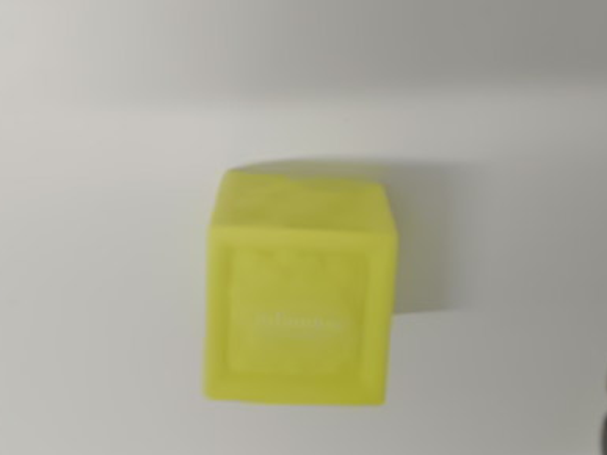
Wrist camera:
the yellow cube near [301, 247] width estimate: 2.1 inches.
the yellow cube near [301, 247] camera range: 8.8 inches.
